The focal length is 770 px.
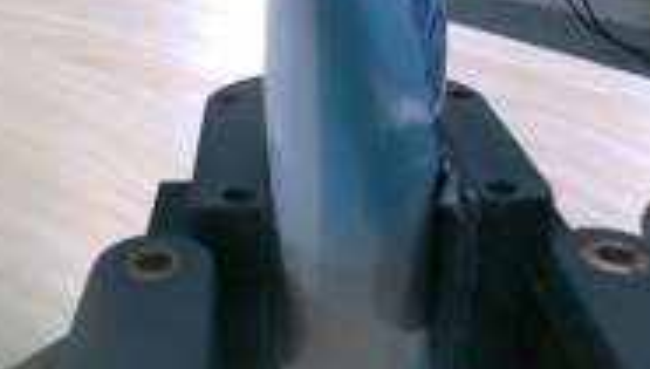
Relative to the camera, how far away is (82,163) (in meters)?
0.328

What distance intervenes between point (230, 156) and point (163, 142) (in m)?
0.257

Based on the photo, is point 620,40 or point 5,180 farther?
point 620,40

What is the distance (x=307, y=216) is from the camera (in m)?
0.078

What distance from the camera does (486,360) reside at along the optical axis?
8.5 centimetres

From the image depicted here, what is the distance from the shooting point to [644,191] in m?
0.315

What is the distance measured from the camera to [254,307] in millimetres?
82

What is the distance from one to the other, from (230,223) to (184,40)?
0.325 meters

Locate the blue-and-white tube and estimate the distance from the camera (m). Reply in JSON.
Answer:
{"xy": [367, 110], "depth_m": 0.072}

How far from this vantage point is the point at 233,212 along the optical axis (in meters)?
0.078

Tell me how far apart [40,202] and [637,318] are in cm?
28.7

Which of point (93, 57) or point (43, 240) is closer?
point (43, 240)

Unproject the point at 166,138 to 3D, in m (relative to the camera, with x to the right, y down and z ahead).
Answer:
(-0.071, -0.021, 0.339)

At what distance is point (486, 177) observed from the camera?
8.1cm

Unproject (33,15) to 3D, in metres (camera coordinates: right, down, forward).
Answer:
(-0.162, -0.093, 0.406)

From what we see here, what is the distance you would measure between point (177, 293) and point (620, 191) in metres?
0.280

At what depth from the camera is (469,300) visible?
82 mm

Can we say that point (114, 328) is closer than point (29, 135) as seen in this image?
Yes
